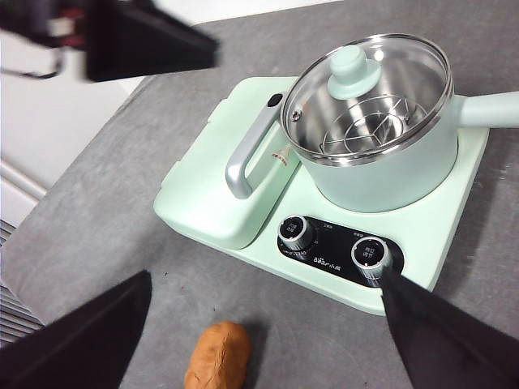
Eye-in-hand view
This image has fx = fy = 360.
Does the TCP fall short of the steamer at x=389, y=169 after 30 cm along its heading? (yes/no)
No
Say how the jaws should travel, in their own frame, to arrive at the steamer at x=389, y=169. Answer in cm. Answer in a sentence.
Shift 10.5 cm to the right, 2.3 cm down and 19.6 cm forward.
